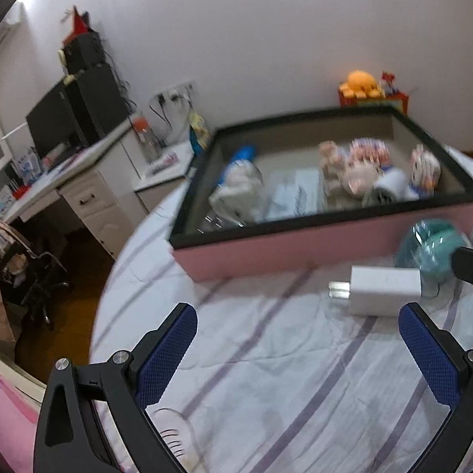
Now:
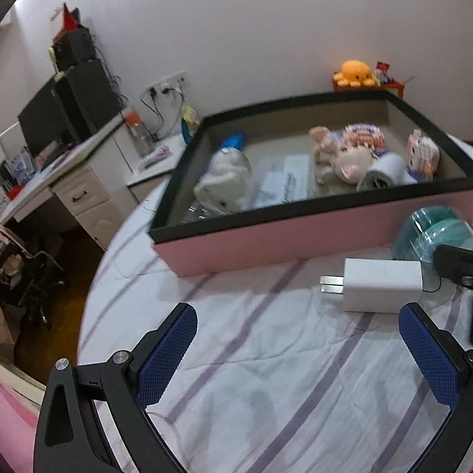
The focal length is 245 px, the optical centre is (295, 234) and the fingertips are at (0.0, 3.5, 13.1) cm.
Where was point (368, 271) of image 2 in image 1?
[372, 278]
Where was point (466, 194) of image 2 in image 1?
[464, 207]
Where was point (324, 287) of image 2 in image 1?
[332, 293]
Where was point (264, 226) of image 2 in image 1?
[276, 236]
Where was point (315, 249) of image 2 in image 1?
[324, 258]
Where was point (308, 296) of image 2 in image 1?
[317, 300]
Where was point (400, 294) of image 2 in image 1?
[401, 299]
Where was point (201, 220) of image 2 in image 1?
[218, 229]
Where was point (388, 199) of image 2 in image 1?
[391, 212]
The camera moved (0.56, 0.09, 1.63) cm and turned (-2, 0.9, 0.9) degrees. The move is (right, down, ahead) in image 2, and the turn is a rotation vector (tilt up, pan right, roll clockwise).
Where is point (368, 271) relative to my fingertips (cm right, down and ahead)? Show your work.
Same point in image 1: (372, 278)
Lens distortion: small
Corrected for the turn = (372, 278) rotated by (2, -0.9, -0.9) degrees = (368, 268)
Parallax in y = 268 - 271 = -3 px, too small to triangulate
Estimated depth: about 14.1 cm
Right of the camera: about 4.3 cm
Down from the camera: about 2.3 cm
From the fingertips = (right, down, depth) - fingertips = (4.3, 2.3, 14.1) - (0.0, 3.5, 13.1) = (4.3, -1.2, 1.0) cm
Would closing now pinch that exact spot? maybe
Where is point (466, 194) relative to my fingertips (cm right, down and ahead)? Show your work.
Same point in image 1: (464, 207)
Lens distortion: too large to triangulate
Estimated depth: about 15.9 cm
Right of the camera: about 13.6 cm
Down from the camera: about -3.2 cm
From the fingertips = (right, down, depth) - fingertips = (13.6, -3.2, 15.9) - (0.0, 3.5, 13.1) = (13.6, -6.7, 2.8) cm
Would closing now pinch that exact spot? no
